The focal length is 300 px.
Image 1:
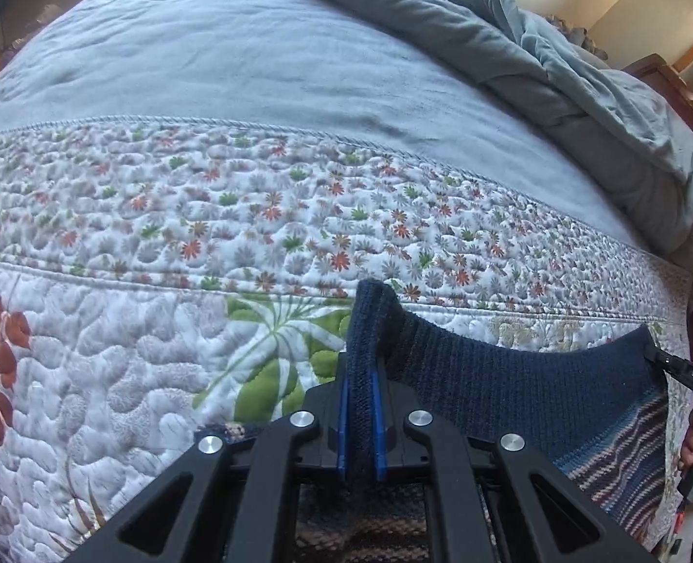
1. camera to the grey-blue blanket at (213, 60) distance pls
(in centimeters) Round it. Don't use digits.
Twenty-six centimetres.
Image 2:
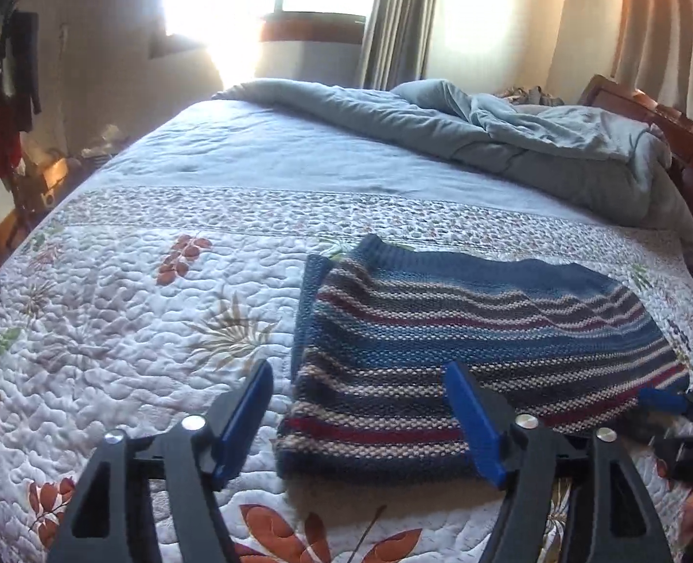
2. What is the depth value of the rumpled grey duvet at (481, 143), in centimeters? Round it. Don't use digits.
Seventy-one centimetres.
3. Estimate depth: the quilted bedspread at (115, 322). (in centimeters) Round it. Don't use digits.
Twenty-four centimetres.
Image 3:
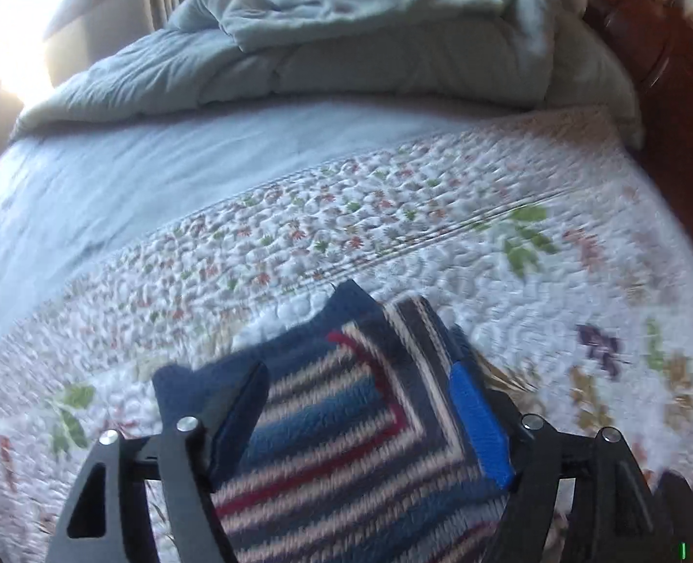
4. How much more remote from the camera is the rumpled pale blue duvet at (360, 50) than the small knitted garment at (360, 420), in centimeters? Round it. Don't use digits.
Twenty centimetres.
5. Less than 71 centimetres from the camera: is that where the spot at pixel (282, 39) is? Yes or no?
Yes.
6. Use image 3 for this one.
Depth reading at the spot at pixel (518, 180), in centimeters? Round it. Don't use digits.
Thirty-five centimetres.
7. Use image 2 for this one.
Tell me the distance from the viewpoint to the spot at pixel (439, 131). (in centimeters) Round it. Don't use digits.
Seventy-four centimetres.
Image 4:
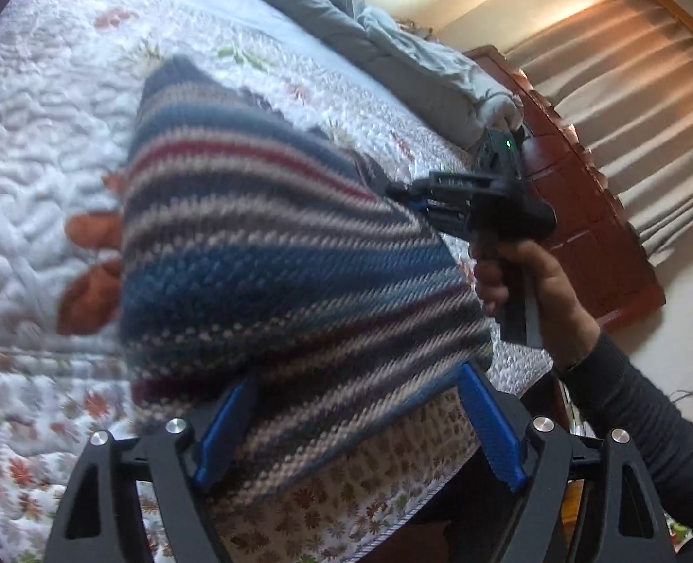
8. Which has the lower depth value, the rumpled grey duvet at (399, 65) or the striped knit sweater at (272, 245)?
The striped knit sweater.
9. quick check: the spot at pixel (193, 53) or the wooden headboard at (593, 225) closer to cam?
The spot at pixel (193, 53).
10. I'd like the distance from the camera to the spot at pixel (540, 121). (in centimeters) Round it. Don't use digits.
One hundred fifteen centimetres.
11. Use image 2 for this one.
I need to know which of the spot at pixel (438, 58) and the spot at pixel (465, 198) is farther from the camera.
The spot at pixel (438, 58).
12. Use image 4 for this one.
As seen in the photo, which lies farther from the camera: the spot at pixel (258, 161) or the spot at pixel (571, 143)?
The spot at pixel (571, 143).
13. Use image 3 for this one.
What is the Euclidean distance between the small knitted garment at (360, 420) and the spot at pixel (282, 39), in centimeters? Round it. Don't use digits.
Fifty-four centimetres.
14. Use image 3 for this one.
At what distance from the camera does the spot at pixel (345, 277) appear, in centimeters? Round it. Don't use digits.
Twenty-nine centimetres.
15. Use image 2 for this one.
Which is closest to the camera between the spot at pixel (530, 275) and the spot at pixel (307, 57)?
The spot at pixel (530, 275).
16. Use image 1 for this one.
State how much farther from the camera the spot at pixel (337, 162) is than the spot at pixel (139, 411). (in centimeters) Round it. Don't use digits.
Thirteen centimetres.
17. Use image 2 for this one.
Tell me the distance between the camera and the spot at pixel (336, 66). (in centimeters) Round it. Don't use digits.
One hundred forty-five centimetres.
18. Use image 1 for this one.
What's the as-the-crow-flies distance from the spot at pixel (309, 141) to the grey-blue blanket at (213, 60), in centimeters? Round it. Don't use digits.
Nineteen centimetres.
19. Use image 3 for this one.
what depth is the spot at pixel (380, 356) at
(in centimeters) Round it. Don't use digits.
Twenty centimetres.
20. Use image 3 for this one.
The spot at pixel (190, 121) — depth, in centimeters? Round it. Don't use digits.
Forty-four centimetres.
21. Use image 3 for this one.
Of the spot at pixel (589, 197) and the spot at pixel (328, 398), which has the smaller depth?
The spot at pixel (328, 398).
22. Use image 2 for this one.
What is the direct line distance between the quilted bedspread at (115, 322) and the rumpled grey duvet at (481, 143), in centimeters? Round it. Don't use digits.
Eighty-eight centimetres.
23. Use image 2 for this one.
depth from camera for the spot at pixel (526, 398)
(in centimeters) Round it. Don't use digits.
Nineteen centimetres.
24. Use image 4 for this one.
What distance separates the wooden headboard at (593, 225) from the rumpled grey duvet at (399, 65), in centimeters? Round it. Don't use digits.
One hundred seven centimetres.
